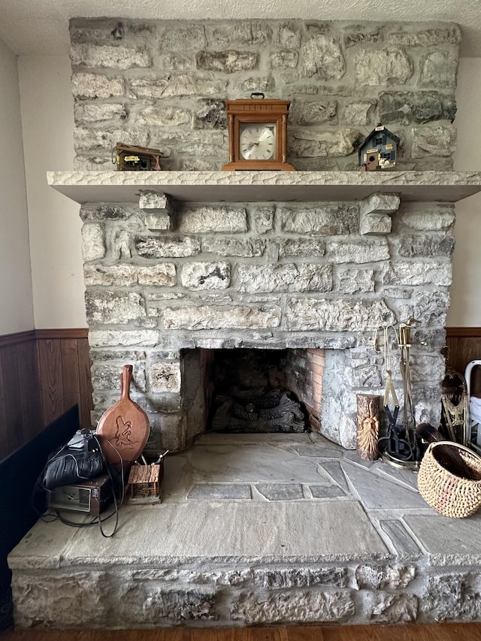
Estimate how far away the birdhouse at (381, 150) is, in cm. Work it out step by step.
Endpoints: (380, 124), (380, 170)
Real size ~ 20.4 cm
Apparent size = 170 - 124 = 46 px
Focal length ~ 320 px
Distance = focal length * real size / apparent size = 320 * 20.4 / 46 = 141.9 cm
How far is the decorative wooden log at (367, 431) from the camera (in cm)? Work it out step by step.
Endpoints: (368, 394), (368, 460)
Real size ~ 34.4 cm
Apparent size = 460 - 394 = 66 px
Distance = focal length * real size / apparent size = 320 * 34.4 / 66 = 166.8 cm
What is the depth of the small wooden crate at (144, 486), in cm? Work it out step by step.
Endpoints: (144, 463), (144, 503)
Real size ~ 17.2 cm
Apparent size = 503 - 463 = 40 px
Distance = focal length * real size / apparent size = 320 * 17.2 / 40 = 137.6 cm
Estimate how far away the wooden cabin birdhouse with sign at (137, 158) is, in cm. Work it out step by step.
Endpoints: (112, 155), (160, 161)
Real size ~ 21.6 cm
Apparent size = sqrt((160 - 112)**2 + (161 - 155)**2) = 48 px
Distance = focal length * real size / apparent size = 320 * 21.6 / 48 = 144.0 cm
